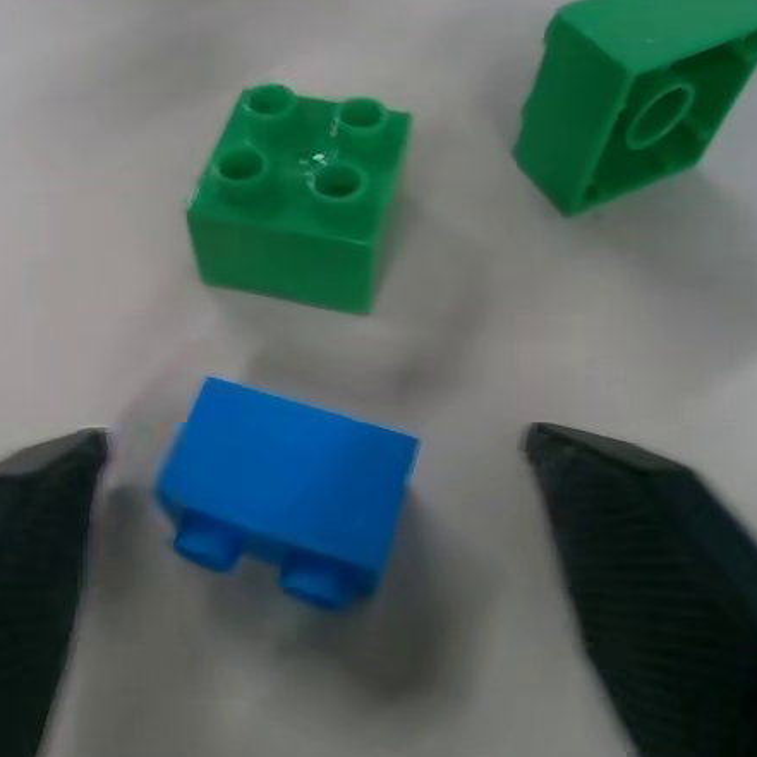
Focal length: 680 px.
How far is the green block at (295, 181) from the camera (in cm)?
12.5
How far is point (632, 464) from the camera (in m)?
0.076
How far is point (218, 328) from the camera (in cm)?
13.1
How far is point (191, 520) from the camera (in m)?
0.092
